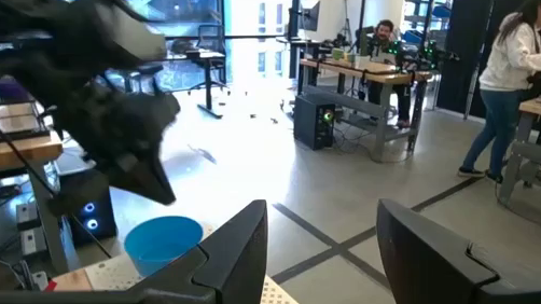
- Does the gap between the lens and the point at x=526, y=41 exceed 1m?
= Yes.
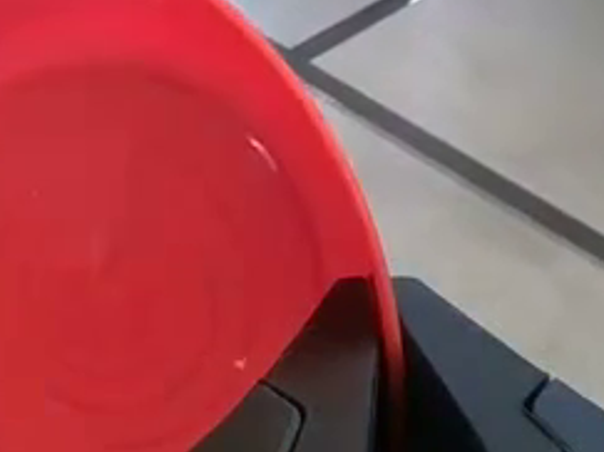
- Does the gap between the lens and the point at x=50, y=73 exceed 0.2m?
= No.
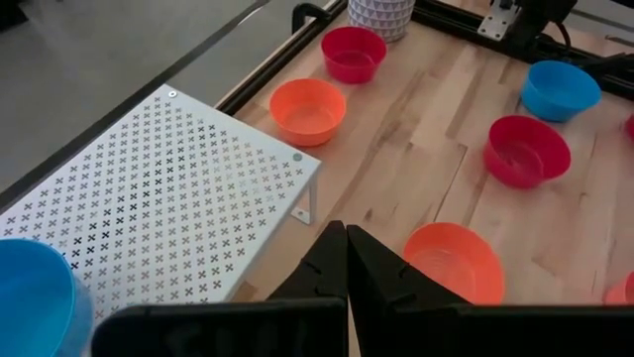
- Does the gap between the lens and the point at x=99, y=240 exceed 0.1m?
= Yes.
